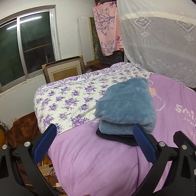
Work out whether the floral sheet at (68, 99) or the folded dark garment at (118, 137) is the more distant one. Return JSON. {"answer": "floral sheet"}
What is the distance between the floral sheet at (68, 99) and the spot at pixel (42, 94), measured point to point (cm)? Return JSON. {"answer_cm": 22.3}
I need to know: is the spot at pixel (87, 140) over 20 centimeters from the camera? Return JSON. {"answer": true}
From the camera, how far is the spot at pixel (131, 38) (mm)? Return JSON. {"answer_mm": 771}
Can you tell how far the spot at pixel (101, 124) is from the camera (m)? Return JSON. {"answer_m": 0.266}
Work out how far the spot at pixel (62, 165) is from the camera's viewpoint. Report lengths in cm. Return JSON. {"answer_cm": 20.0}
